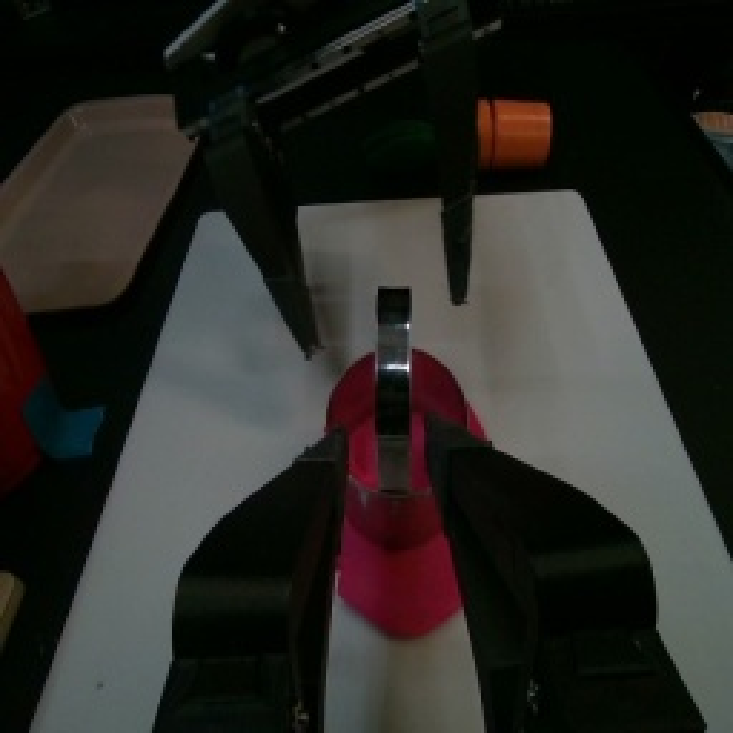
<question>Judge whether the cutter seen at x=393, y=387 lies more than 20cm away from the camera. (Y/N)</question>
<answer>N</answer>
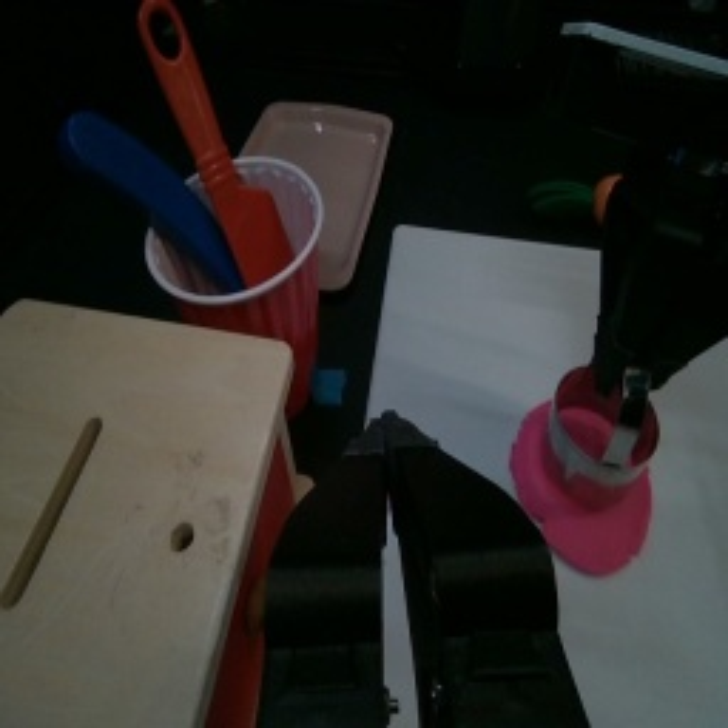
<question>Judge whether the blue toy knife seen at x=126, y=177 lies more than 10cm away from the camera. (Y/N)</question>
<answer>Y</answer>
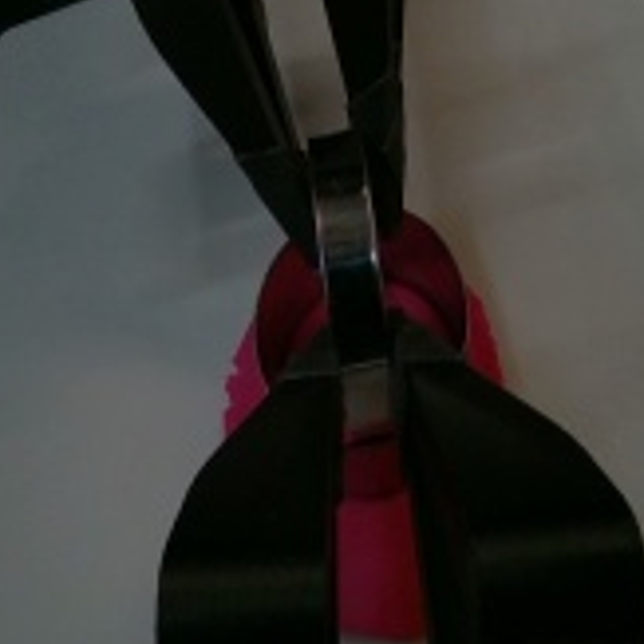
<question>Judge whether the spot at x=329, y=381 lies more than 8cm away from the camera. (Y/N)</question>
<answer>Y</answer>
